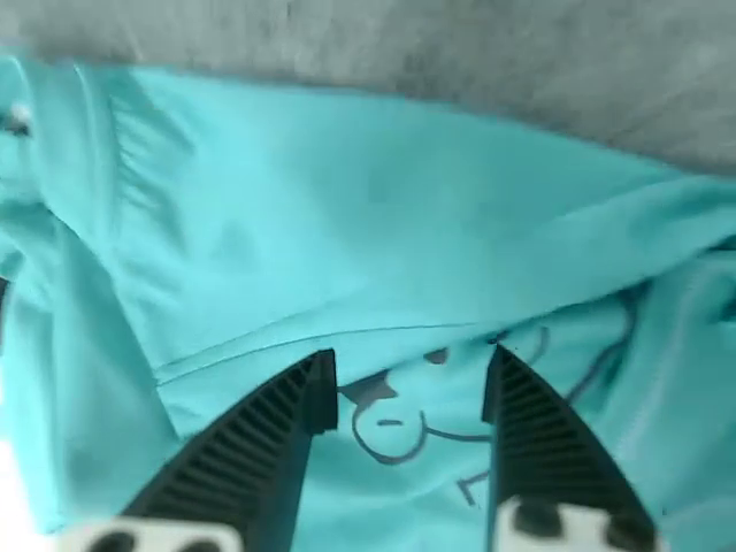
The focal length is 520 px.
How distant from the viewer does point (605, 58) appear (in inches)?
7.19

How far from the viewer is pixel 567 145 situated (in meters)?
0.18

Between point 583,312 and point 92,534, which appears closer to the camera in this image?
point 92,534

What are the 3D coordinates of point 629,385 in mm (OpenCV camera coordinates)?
(96, 40, 189)

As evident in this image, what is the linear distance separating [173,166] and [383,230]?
81 mm

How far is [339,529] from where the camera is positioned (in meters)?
0.21

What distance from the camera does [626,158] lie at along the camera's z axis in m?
0.18

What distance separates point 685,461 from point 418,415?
0.10m

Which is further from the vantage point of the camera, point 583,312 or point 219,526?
point 583,312

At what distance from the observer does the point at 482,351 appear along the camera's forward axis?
0.623 feet

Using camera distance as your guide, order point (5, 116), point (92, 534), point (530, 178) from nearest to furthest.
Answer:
point (92, 534), point (530, 178), point (5, 116)

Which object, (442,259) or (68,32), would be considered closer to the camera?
(442,259)

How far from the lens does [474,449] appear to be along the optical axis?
19.9 centimetres

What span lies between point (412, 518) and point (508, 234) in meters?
0.12

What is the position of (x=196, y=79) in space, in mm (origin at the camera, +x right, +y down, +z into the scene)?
(-64, -73, 194)

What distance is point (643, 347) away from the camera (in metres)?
0.19

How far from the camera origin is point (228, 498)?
85mm

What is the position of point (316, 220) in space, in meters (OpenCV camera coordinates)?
(-0.018, -0.020, 0.182)

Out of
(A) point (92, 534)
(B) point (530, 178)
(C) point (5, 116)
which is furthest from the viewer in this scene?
(C) point (5, 116)

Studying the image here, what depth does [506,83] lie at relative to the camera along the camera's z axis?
0.19 meters

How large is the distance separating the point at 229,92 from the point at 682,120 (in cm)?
16.0

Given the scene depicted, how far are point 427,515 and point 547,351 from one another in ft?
0.27

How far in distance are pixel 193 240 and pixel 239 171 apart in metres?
0.03
